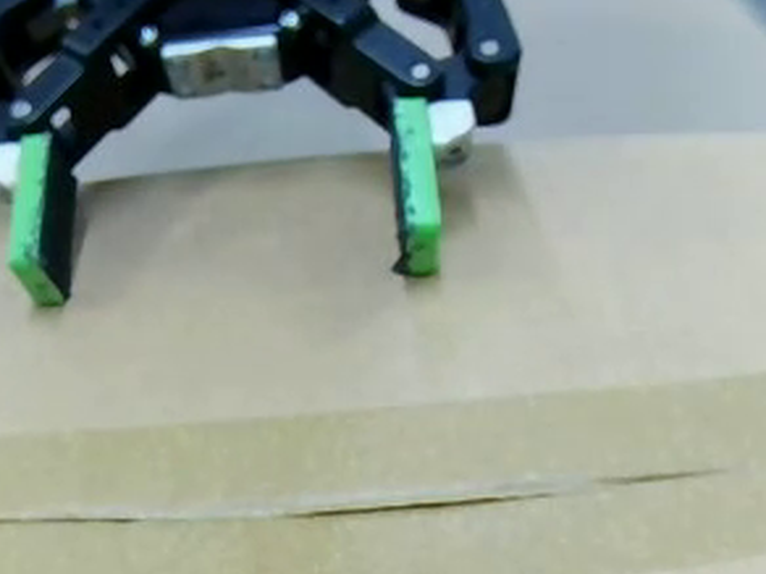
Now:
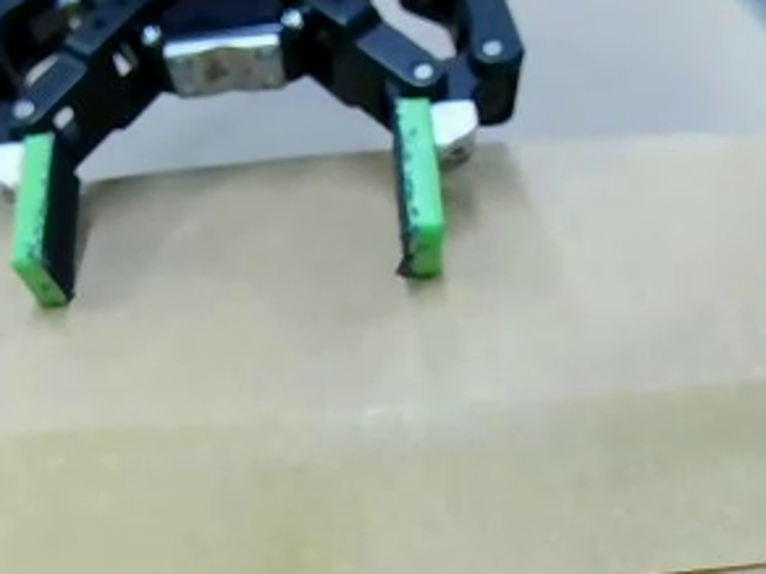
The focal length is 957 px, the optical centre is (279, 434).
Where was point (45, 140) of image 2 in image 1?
[43, 140]
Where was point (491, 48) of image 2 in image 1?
[488, 48]
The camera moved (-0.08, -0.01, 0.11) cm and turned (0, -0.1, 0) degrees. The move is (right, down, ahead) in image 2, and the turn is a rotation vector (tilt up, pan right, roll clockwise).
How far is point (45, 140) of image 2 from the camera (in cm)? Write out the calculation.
In image 1: (43, 140)
Lens distortion: too large to triangulate
Depth by eye ≈ 26.6 cm
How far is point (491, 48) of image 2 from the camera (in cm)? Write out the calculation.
In image 1: (488, 48)
Lens distortion: too large to triangulate
Depth by eye ≈ 25.5 cm
